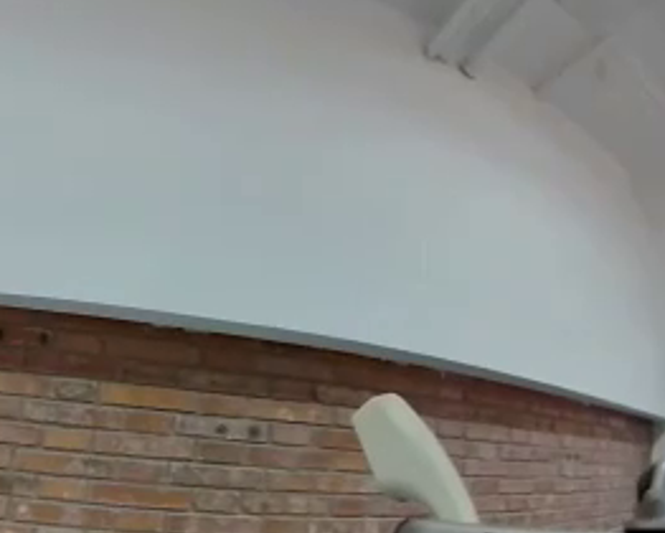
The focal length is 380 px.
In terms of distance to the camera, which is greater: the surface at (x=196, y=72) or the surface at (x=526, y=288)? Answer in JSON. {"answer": "surface at (x=526, y=288)"}
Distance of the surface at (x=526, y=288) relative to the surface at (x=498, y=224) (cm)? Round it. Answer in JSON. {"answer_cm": 23}
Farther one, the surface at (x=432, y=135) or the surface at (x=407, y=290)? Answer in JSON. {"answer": "surface at (x=432, y=135)"}
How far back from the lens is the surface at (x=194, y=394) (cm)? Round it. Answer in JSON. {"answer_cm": 83}
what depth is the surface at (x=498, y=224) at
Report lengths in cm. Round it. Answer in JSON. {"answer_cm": 145}
